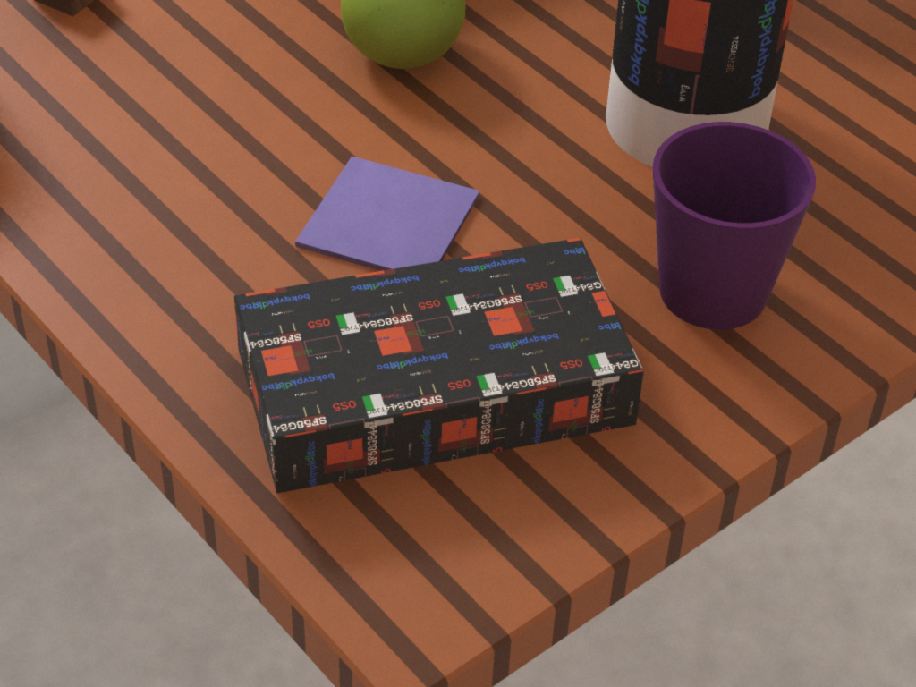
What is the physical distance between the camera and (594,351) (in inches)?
31.96

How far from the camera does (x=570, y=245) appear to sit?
861 mm

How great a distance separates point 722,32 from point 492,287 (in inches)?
7.02

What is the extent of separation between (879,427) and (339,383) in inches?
54.79

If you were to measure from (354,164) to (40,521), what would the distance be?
111.0 cm

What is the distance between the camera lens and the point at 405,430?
790 mm

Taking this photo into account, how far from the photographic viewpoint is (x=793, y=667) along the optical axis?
1843mm

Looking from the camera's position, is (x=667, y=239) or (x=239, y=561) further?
(x=667, y=239)

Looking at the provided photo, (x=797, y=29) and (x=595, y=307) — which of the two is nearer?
(x=595, y=307)

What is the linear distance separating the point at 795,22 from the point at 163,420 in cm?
45.9

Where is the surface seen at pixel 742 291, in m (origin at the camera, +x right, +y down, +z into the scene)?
(0.133, -0.025, 0.853)

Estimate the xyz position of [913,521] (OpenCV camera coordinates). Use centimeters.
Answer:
(49.7, 19.5, 198.1)

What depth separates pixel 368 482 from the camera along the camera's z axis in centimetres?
80.4

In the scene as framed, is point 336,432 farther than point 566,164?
No

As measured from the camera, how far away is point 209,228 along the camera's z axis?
0.917 meters

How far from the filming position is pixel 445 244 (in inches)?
35.76

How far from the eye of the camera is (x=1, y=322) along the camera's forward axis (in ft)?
6.360
